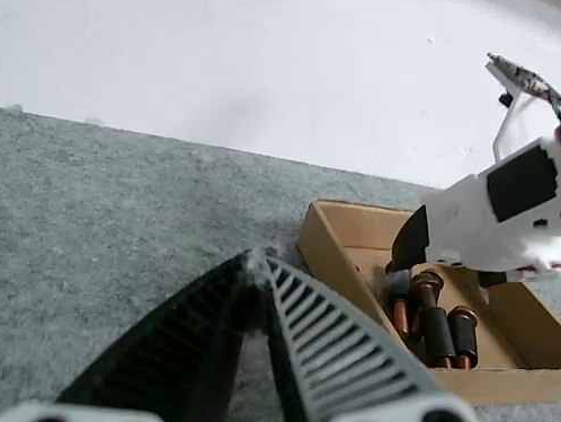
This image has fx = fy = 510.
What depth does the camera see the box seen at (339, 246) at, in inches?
The depth is 13.5 inches.
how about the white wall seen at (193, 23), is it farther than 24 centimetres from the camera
Yes
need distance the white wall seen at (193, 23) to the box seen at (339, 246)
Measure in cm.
Roughly 22.8 centimetres in a straight line.
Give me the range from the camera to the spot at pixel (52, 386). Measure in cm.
Its depth is about 23.8 centimetres.
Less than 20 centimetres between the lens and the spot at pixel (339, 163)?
No
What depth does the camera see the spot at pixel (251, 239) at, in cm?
Maybe 38.7 centimetres.
